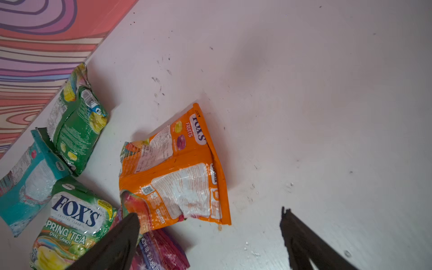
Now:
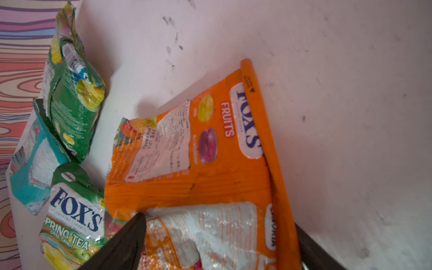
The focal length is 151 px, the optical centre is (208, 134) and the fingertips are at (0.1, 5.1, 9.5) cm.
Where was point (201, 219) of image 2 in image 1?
[180, 183]
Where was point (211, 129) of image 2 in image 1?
[182, 135]
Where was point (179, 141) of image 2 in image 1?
[166, 145]
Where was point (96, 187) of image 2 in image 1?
[93, 193]
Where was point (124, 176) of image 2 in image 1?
[133, 172]
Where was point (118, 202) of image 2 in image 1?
[134, 182]
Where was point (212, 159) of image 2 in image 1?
[183, 147]
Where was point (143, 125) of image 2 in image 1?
[141, 144]
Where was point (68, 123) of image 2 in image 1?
[75, 143]
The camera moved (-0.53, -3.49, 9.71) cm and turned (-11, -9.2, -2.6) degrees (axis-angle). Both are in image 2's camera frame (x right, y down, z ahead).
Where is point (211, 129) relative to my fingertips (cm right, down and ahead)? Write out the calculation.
Match in image 1: (182, 135)
Lens distortion: small
With the camera's turn undone = (182, 135) rotated by (11, 9.2, 2.6) degrees = (207, 105)
Parallax in y = 105 - 129 = -24 px
Pixels from centre = 105 - 134 = -29 px
Depth = (focal length * move down - pixels from centre * move ahead) / parallax = (151 * (-3.49) - (-29) * 9.71) / (-24) = (-526.99 - (-281.59)) / (-24) = -245.4 / (-24) = 10.2 cm
Right of the camera = (x - centre x) * depth / focal length = (211 - 208) * 10.2 / 151 = 0.2 cm
Down from the camera = (y - centre y) * depth / focal length = (129 - 134) * 10.2 / 151 = -0.3 cm
From the fingertips = (right, down, depth) - fingertips = (0.2, -0.3, 10.2) - (0.1, 5.1, 9.5) = (0.1, -5.4, 0.7) cm
Between the fingers? no
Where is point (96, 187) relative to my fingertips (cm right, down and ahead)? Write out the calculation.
Match in image 1: (93, 193)
Lens distortion: small
With the camera's turn undone = (93, 193) rotated by (11, 9.2, 2.6) degrees = (130, 154)
Parallax in x = 130 - 96 = 34 px
Pixels from centre = 130 - 208 = -78 px
Depth = (focal length * move right - pixels from centre * move ahead) / parallax = (151 * (-0.53) - (-78) * 9.71) / 34 = (-80.03 - (-757.38)) / 34 = 677.35 / 34 = 19.9 cm
Right of the camera ~ -14.7 cm
Down from the camera ~ 6.5 cm
From the fingertips = (right, down, depth) - fingertips = (-14.7, 6.5, 19.9) - (0.1, 5.1, 9.5) = (-14.8, 1.4, 10.4) cm
Between the fingers? no
